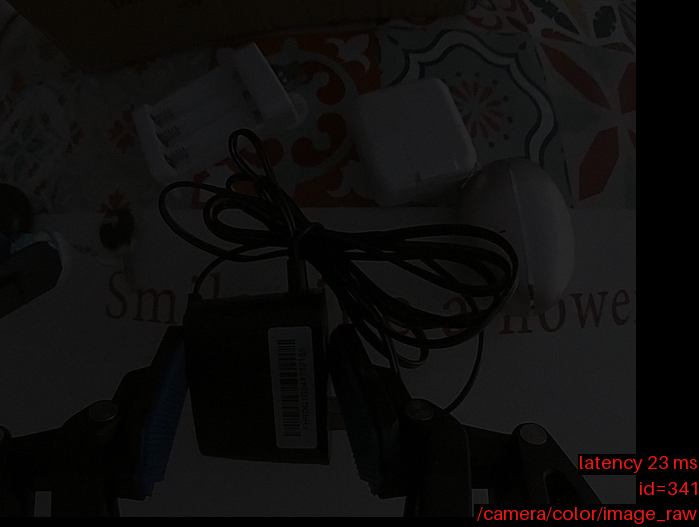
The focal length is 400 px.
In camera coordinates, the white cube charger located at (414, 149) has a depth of 5.6 in.
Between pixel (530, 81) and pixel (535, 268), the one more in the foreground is pixel (535, 268).
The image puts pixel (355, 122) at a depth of 5.9 in.
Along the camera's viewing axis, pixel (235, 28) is 7.0 in out.
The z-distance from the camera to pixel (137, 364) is 6.8 in.
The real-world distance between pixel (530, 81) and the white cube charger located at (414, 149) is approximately 3.7 in.
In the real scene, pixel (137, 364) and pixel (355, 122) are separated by 5.8 in, point to point.
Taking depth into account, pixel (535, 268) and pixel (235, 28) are 7.1 in apart.
